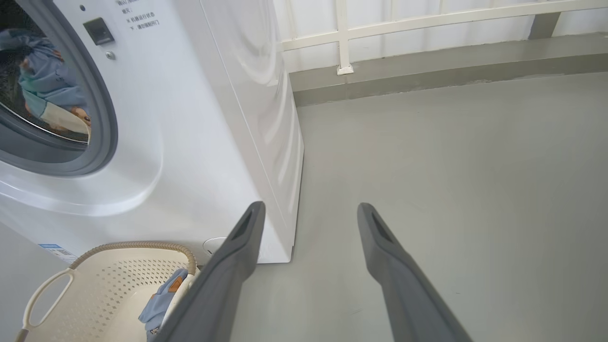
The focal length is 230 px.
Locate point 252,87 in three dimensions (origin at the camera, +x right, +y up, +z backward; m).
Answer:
(-0.073, 0.122, -0.341)

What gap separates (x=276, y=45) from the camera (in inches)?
20.34

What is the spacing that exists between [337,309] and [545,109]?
34.15 inches

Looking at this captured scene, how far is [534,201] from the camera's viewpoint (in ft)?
1.556

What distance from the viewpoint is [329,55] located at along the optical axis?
1.019 metres

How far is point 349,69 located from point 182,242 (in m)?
0.899

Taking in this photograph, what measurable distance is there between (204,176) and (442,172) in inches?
21.96

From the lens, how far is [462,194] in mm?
526

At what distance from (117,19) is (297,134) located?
49.1 centimetres

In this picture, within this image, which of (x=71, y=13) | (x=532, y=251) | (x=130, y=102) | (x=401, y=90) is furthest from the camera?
(x=401, y=90)

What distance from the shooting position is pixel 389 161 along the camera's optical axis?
0.657 m

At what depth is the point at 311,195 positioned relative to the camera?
24.28 inches

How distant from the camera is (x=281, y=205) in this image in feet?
1.430

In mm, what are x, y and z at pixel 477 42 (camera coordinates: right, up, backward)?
(754, 557, -980)

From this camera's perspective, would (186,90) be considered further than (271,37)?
No

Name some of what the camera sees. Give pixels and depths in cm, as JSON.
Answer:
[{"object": "low kerb", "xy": [428, 52], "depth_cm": 102.5}, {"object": "small blue label", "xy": [50, 246], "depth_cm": 49.3}, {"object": "grey seal", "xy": [101, 118], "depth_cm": 28.0}]

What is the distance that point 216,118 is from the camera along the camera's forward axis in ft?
0.831

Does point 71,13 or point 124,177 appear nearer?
point 71,13
